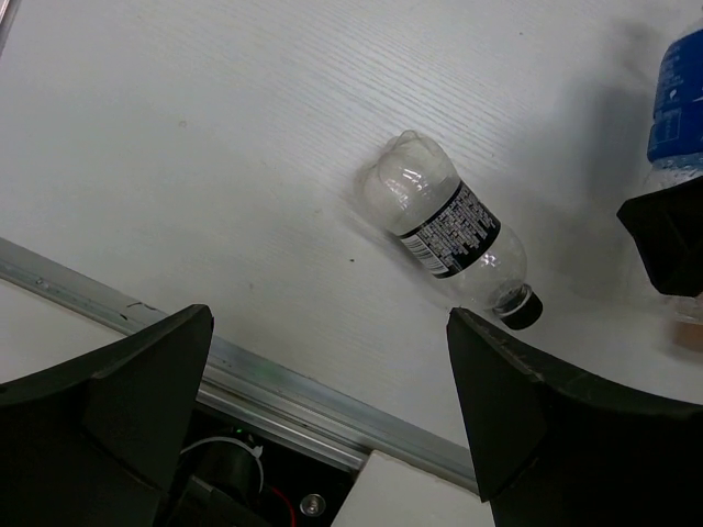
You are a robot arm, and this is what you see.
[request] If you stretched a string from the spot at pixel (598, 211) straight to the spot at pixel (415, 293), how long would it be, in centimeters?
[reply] 15.2
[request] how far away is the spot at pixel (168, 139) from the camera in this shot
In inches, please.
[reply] 11.6
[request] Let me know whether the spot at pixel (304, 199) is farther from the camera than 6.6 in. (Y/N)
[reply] Y
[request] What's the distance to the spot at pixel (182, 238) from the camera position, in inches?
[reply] 12.1
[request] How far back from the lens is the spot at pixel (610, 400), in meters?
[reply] 0.069
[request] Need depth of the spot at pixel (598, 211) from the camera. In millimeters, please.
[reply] 323
